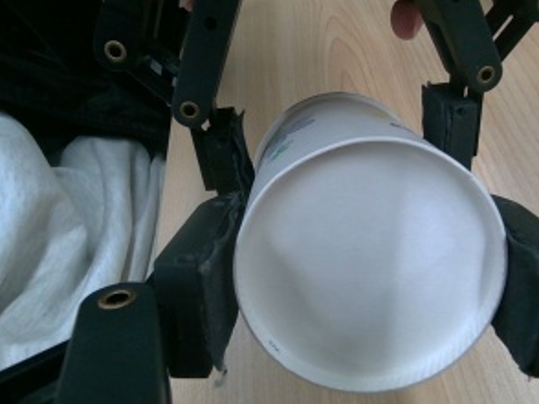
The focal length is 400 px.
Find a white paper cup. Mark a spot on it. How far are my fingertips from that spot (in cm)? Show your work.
Where the fingertips would meet: pixel (355, 223), depth ≈ 11.2 cm
White paper cup: pixel (371, 243), depth ≈ 7.6 cm
Forward = object depth − fingertip depth = 7.6 − 11.2 = -3.6 cm
Right of the fingertips ≈ 0.0 cm
Down from the fingertips ≈ 0.2 cm
Distance = √(forward² + right² + down²) = √((-3.6)² + 0.0² + 0.2²) = 3.6 cm
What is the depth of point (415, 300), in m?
0.079
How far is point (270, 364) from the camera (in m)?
0.181
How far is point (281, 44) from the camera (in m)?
0.307
